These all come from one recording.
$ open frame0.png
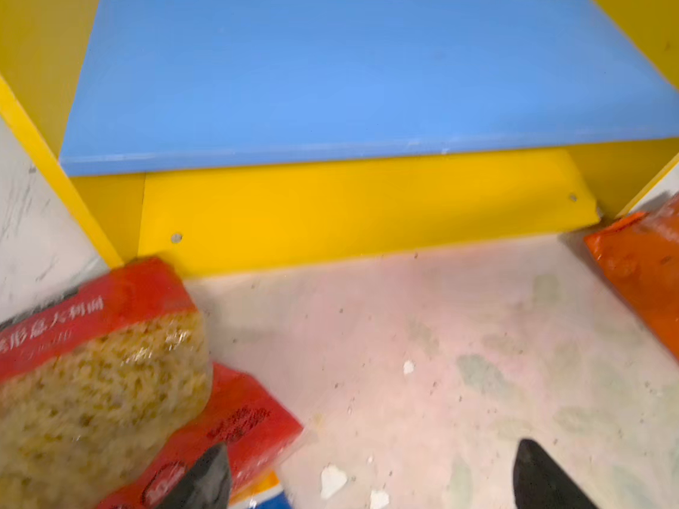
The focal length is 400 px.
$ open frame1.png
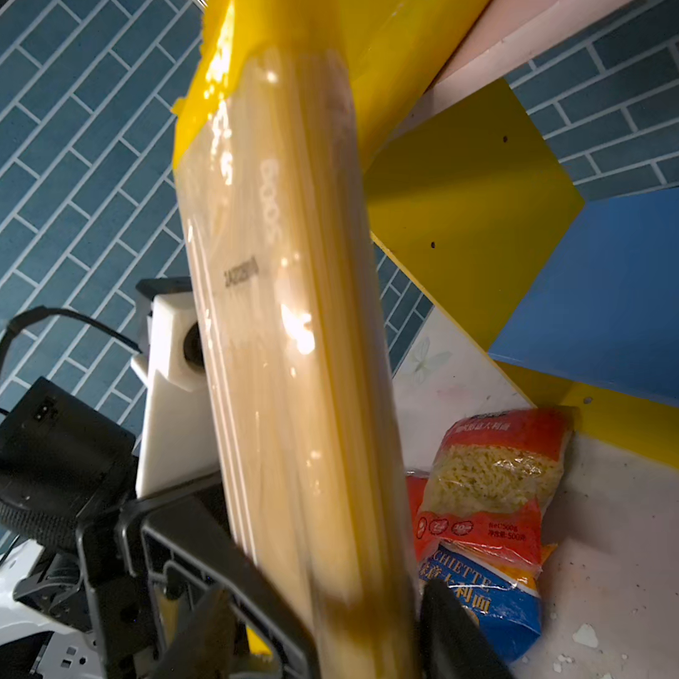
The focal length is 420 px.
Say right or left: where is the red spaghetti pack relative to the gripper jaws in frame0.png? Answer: Left
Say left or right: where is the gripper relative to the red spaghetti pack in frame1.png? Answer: Left
